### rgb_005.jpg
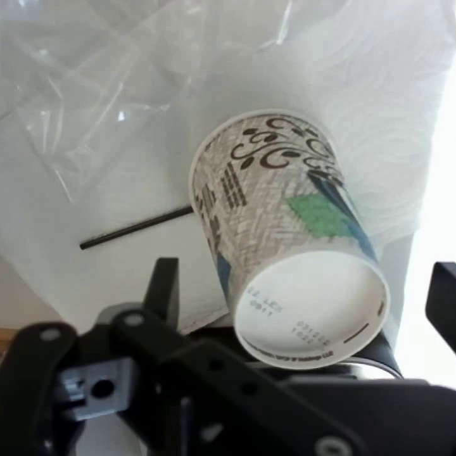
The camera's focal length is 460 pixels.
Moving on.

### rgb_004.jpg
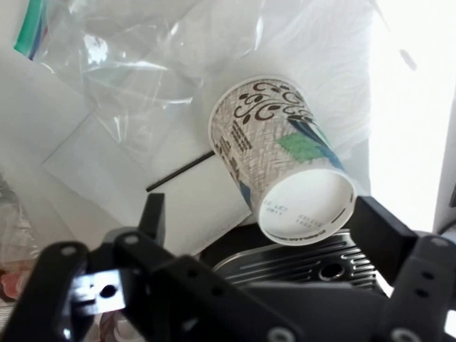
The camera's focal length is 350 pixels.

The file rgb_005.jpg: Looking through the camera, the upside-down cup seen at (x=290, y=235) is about 17.8 cm away.
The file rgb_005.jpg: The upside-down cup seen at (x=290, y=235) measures 6.4 cm across.
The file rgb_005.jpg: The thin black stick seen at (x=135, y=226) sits 28.8 cm from the camera.
